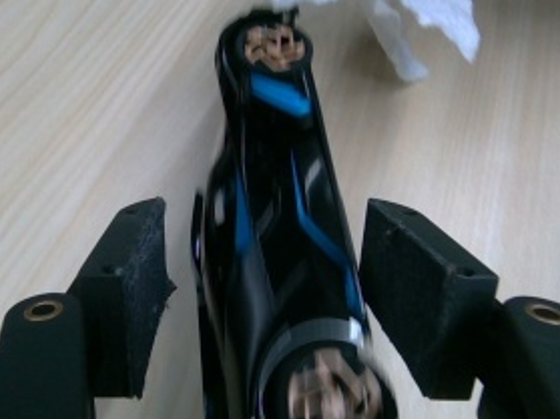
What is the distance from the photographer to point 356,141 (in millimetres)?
188

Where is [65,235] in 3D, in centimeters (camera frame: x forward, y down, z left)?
(15.8, 1.0, 8.2)

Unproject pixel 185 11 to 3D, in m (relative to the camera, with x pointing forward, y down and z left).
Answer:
(0.223, -0.105, 0.050)

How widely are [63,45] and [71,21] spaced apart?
18 millimetres

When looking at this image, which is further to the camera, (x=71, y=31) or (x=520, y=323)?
(x=71, y=31)

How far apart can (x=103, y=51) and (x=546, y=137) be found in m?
0.204

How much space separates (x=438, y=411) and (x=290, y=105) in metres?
0.100

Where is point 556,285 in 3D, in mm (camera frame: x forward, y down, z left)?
(163, 26, -95)

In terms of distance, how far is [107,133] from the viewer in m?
0.182

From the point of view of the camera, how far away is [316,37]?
0.218 meters

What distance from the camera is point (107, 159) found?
17.5 centimetres

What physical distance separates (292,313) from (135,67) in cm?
16.6

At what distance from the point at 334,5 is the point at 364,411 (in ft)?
0.697

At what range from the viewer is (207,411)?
0.424 feet

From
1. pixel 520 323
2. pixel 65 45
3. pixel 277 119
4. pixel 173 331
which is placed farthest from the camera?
pixel 65 45

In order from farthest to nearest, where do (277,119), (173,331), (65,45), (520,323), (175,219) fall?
(65,45), (175,219), (173,331), (277,119), (520,323)

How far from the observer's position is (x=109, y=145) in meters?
0.179

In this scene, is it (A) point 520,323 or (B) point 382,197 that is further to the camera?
(B) point 382,197

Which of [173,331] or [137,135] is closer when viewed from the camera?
[173,331]

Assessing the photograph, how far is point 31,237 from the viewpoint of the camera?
156 millimetres

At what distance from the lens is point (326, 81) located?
0.204 metres

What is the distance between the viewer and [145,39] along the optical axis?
0.211 m

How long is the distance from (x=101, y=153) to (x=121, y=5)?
0.098m
